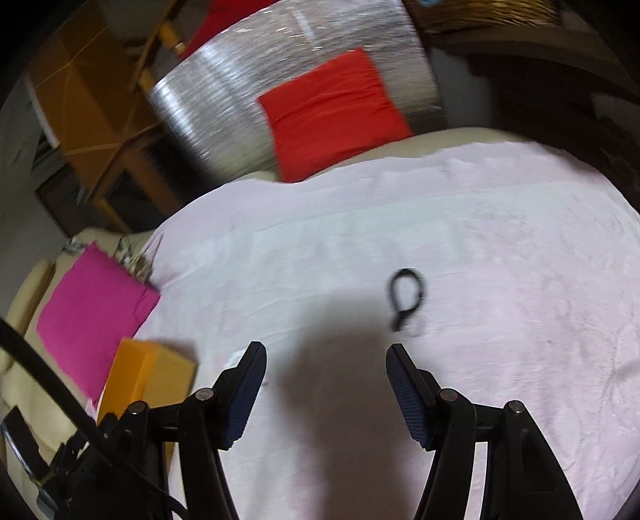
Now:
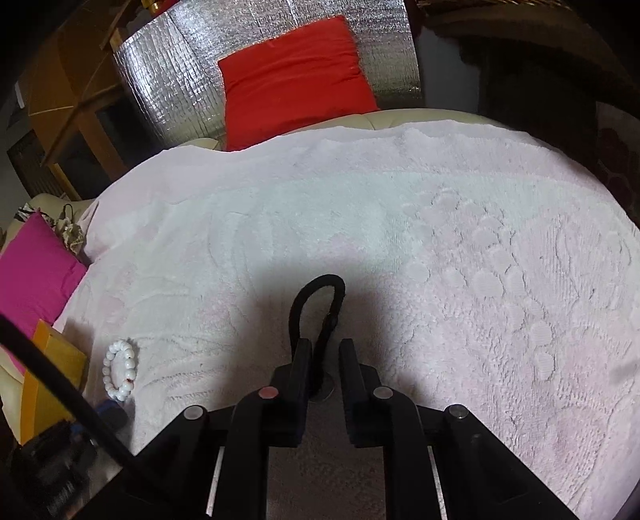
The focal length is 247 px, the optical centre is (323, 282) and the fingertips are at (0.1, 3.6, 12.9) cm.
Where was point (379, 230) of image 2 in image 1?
[447, 238]
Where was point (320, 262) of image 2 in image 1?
[417, 263]
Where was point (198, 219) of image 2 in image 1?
[295, 241]
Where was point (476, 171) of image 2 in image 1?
[504, 187]
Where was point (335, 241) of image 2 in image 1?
[424, 249]
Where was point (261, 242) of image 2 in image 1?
[366, 254]
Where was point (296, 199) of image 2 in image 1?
[380, 221]
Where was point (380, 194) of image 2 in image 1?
[441, 212]
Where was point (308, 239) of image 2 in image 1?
[405, 249]
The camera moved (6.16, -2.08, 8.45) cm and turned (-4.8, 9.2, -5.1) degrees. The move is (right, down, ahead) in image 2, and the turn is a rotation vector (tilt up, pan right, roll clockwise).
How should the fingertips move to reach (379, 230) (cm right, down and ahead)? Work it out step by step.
Same point in image 1: (447, 238)
Lens distortion: too large to triangulate
Depth: about 17.5 cm
Right of the camera: about 4.1 cm
Down from the camera: about -3.8 cm
From the fingertips = (right, down, depth) - fingertips = (4.1, -3.8, 17.5) - (0.1, 3.6, 12.9) = (4.0, -7.4, 4.6) cm
If I closed now, would that point be between the fingertips? no
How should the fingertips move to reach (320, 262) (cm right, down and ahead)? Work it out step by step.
Same point in image 1: (417, 263)
Lens distortion: too large to triangulate
Depth: about 17.1 cm
Right of the camera = (x - centre x) * depth / focal length = (320 - 323) * 17.1 / 247 = -0.2 cm
Down from the camera = (y - centre y) * depth / focal length = (262 - 282) * 17.1 / 247 = -1.4 cm
From the fingertips = (right, down, depth) - fingertips = (-0.2, -1.4, 17.1) - (0.1, 3.6, 12.9) = (-0.3, -5.0, 4.2) cm
If I closed now, would that point be between the fingertips? no
